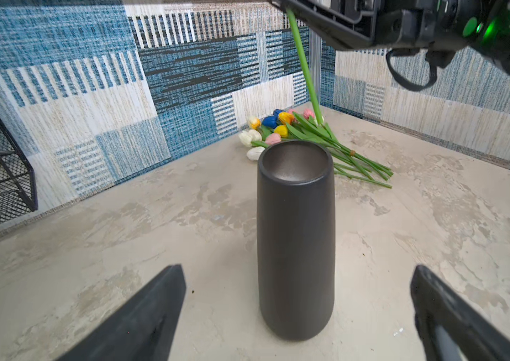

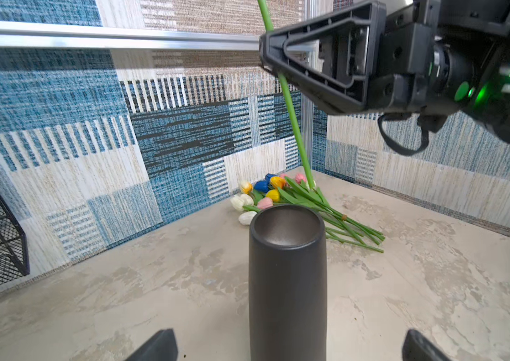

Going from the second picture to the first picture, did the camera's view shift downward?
yes
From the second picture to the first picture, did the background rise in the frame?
yes
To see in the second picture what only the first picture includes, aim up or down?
down
